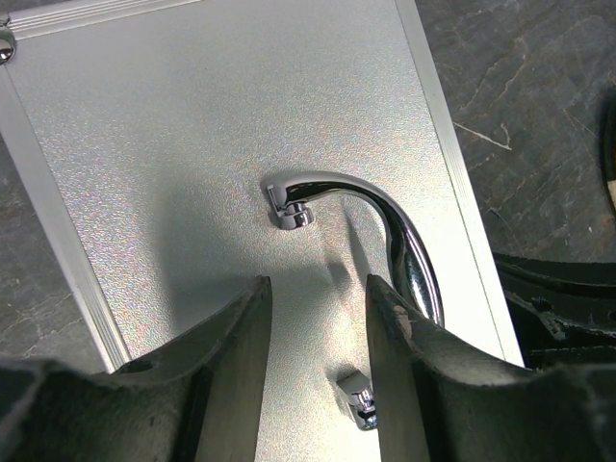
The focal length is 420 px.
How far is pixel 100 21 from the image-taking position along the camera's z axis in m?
0.13

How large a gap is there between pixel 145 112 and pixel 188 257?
0.163ft

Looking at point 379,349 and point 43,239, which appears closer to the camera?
point 379,349

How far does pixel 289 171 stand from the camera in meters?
0.15

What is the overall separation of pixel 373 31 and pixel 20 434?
0.16 meters

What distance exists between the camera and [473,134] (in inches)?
14.13

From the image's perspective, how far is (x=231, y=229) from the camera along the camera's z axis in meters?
0.14

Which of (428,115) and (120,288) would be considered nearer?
(120,288)

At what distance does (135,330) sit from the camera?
138mm

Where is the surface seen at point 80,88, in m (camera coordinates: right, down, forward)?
(-0.072, -0.045, 0.133)

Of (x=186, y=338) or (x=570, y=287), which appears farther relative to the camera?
(x=570, y=287)

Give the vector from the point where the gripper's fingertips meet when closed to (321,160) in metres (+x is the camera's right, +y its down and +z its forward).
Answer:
(0.002, -0.045, 0.004)

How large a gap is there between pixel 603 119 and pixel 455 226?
1.125 ft

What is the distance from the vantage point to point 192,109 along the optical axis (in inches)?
5.54

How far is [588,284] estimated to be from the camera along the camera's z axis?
0.21 m

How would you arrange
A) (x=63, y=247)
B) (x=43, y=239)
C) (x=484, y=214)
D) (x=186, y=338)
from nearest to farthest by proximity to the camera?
(x=186, y=338), (x=63, y=247), (x=43, y=239), (x=484, y=214)

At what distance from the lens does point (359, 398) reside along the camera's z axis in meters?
0.15

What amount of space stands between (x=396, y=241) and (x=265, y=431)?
8.5 centimetres

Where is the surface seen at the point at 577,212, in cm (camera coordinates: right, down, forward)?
(26.3, -1.8, 39.3)

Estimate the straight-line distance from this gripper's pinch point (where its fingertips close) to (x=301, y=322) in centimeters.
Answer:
1.7

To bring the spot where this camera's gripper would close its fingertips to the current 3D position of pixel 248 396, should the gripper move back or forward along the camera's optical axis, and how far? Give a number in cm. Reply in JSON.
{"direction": "back", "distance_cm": 4.9}

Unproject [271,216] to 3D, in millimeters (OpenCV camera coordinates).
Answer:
(-13, -5, 148)

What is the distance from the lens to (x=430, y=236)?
168 millimetres

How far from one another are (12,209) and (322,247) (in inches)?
8.87

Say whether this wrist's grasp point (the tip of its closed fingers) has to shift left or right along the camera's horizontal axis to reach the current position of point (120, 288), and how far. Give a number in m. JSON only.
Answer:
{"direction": "left", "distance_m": 0.064}

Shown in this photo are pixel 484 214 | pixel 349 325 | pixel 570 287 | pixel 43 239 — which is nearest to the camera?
pixel 349 325

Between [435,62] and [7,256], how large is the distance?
0.35 metres
